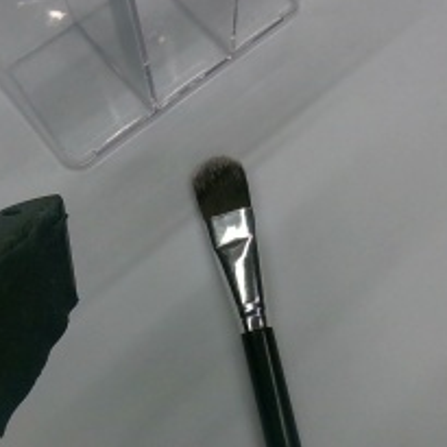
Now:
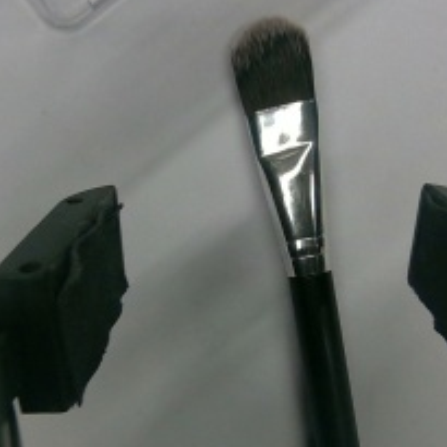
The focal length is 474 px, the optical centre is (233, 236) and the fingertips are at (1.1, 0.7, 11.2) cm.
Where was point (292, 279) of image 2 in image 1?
[243, 335]
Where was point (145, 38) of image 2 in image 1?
[133, 172]
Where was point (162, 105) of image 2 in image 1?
[144, 217]
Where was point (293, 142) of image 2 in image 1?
[238, 236]
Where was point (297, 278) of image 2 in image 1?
[247, 333]
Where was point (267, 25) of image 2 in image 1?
[216, 161]
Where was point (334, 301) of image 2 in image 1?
[277, 353]
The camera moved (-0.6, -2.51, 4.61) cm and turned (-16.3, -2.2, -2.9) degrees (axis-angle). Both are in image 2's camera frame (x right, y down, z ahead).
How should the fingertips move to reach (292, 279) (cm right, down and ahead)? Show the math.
In image 1: (243, 335)
Lens distortion: small
Without the rotation = (243, 335) rotated by (16.3, 2.2, 2.9) degrees = (259, 200)
Disparity in y = 200 - 279 = -79 px
Pixels from centre = 200 - 236 = -36 px
Depth = (focal length × move down - pixels from centre × move ahead) / disparity = (474 × (-2.51) - (-36) × 4.61) / (-79) = (-1189.74 - (-165.96)) / (-79) = -1023.78 / (-79) = 13.0 cm
Right of the camera = (x - centre x) × depth / focal length = (292 - 233) × 13.0 / 474 = 1.6 cm
Down from the camera = (y - centre y) × depth / focal length = (279 - 236) × 13.0 / 474 = 1.2 cm
From the fingertips = (right, down, depth) - fingertips = (1.6, 1.2, 13.0) - (1.1, 0.7, 11.2) = (0.5, 0.5, 1.8) cm
Between the fingers? maybe
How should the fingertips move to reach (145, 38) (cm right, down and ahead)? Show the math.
In image 1: (133, 172)
Lens distortion: small, but the point shifts too little to triangulate reliably
Estimated depth ≈ 13.0 cm
Right of the camera = (x - centre x) × depth / focal length = (145 - 233) × 13.0 / 474 = -2.4 cm
Down from the camera = (y - centre y) × depth / focal length = (38 - 236) × 13.0 / 474 = -5.4 cm
From the fingertips = (right, down, depth) - fingertips = (-2.4, -5.4, 13.0) - (1.1, 0.7, 11.2) = (-3.5, -6.1, 1.8) cm
Between the fingers? no
